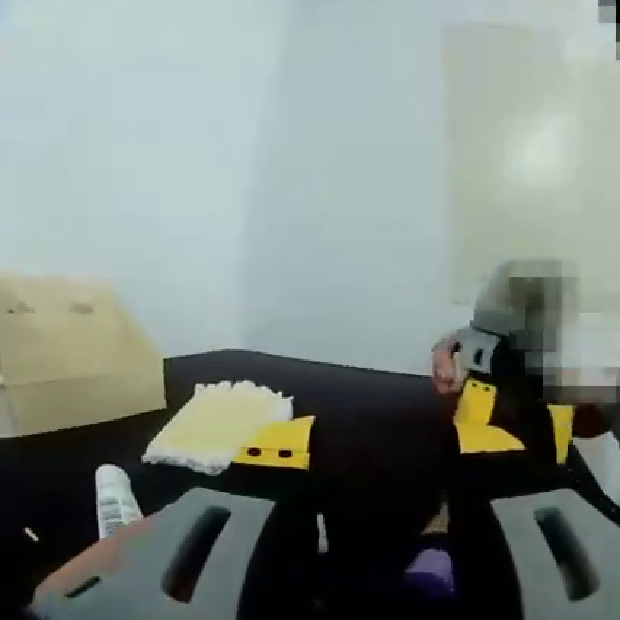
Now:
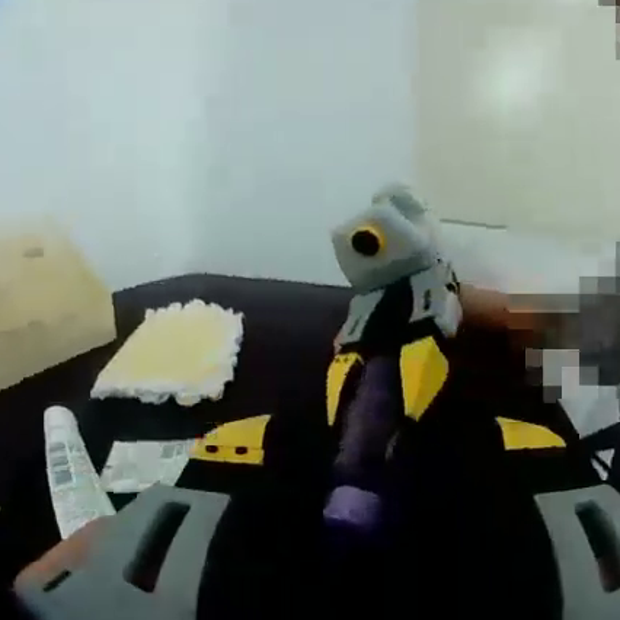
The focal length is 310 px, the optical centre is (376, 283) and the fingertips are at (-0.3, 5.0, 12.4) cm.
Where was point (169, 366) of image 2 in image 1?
[221, 439]
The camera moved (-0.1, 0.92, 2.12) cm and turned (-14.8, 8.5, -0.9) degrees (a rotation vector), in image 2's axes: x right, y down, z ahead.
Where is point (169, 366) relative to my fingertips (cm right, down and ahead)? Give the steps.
Same point in image 1: (221, 439)
Lens distortion: too large to triangulate
Estimated depth ≈ 20.3 cm
Right of the camera ≈ -16.7 cm
Down from the camera ≈ 6.7 cm
Offset = (right, down, depth) - fingertips = (-16.7, 6.7, 20.3) - (-0.3, 5.0, 12.4) = (-16.4, 1.7, 7.9) cm
Would the fingertips close on that exact spot? no
